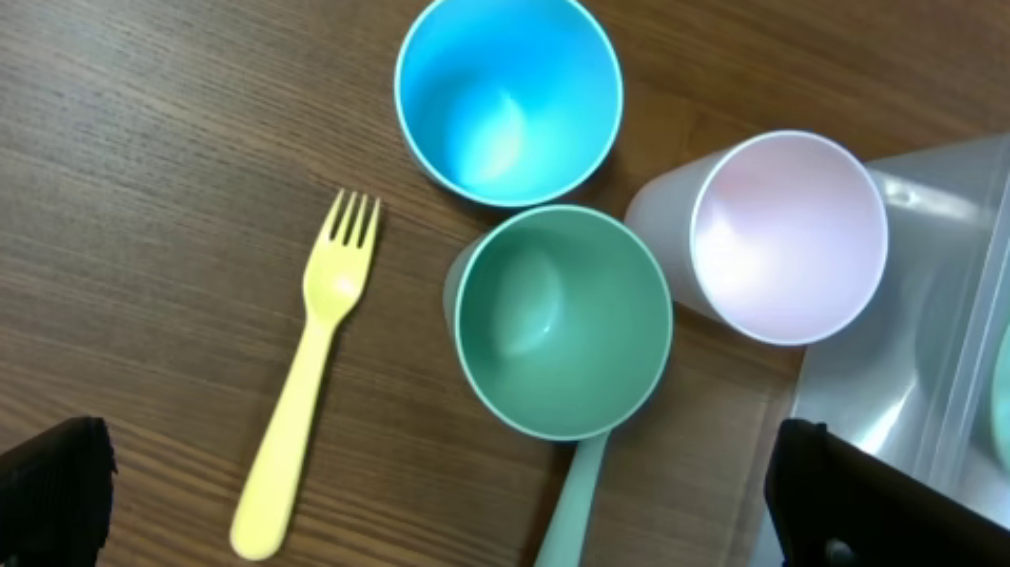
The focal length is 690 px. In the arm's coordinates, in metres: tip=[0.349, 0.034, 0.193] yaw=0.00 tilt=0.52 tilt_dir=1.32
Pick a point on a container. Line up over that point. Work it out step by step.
Container: pixel (987, 199)
Spot straight below the gripper: (373, 307)
Error right in the picture ~ 0.219 m
Error up in the picture ~ 0.046 m
Picture right, in the arm's axes = (cos(yaw), sin(yaw)) = (cos(0.00), sin(0.00)) = (1.000, 0.000)
Picture up, in the arm's axes = (-sin(yaw), cos(yaw)) = (0.000, 1.000)
Move = error right * picture right + error up * picture up = 0.219 * (1.000, 0.000) + 0.046 * (0.000, 1.000) = (0.219, 0.046) m
Target = tip + move = (0.349, 0.034) + (0.219, 0.046) = (0.568, 0.080) m
Distance to move = sqrt(0.219**2 + 0.046**2) = 0.224 m
Lined up already (within 0.02 m)? 0.224 >= 0.02, so no
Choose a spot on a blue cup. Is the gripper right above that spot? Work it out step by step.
Blue cup: pixel (511, 95)
Spot straight below the gripper: (373, 307)
Error right in the picture ~ 0.059 m
Error up in the picture ~ 0.095 m
Picture right, in the arm's axes = (cos(yaw), sin(yaw)) = (cos(0.00), sin(0.00)) = (1.000, 0.000)
Picture up, in the arm's axes = (-sin(yaw), cos(yaw)) = (0.000, 1.000)
Move = error right * picture right + error up * picture up = 0.059 * (1.000, 0.000) + 0.095 * (0.000, 1.000) = (0.059, 0.095) m
Target = tip + move = (0.349, 0.034) + (0.059, 0.095) = (0.408, 0.129) m
Distance to move = sqrt(0.059**2 + 0.095**2) = 0.112 m
Lined up (within 0.02 m)? 0.112 >= 0.02, so no
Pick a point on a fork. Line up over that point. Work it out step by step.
Fork: pixel (342, 251)
Spot straight below the gripper: (373, 307)
Error right in the picture ~ -0.014 m
Error up in the picture ~ 0.024 m
Picture right, in the arm's axes = (cos(yaw), sin(yaw)) = (cos(0.00), sin(0.00)) = (1.000, 0.000)
Picture up, in the arm's axes = (-sin(yaw), cos(yaw)) = (0.000, 1.000)
Move = error right * picture right + error up * picture up = -0.014 * (1.000, 0.000) + 0.024 * (0.000, 1.000) = (-0.014, 0.024) m
Target = tip + move = (0.349, 0.034) + (-0.014, 0.024) = (0.335, 0.058) m
Distance to move = sqrt((-0.014)**2 + 0.024**2) = 0.028 m
Lined up already (within 0.02 m)? 0.028 >= 0.02, so no
